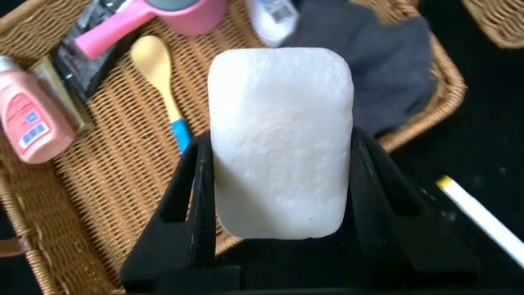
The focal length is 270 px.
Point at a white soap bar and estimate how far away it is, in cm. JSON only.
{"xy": [281, 89], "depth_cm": 9.9}
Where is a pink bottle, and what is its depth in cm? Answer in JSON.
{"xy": [35, 124], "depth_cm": 25.8}
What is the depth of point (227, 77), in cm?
9.9
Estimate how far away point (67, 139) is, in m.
0.273
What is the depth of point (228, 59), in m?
0.101
